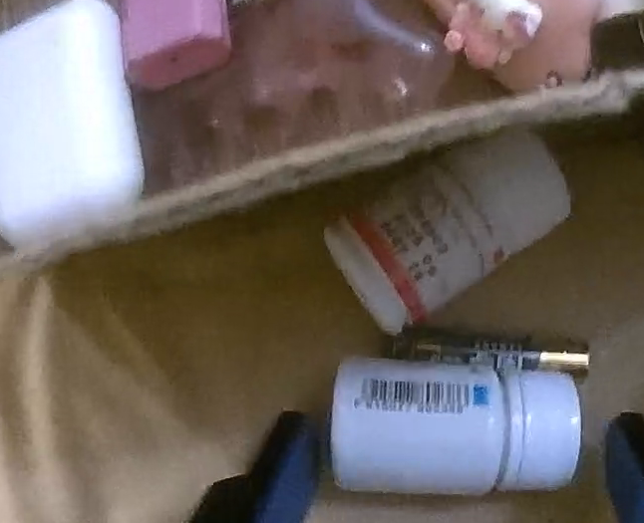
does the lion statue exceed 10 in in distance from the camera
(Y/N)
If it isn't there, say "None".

None

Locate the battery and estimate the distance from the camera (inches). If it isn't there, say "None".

[519, 352], 4.9 in

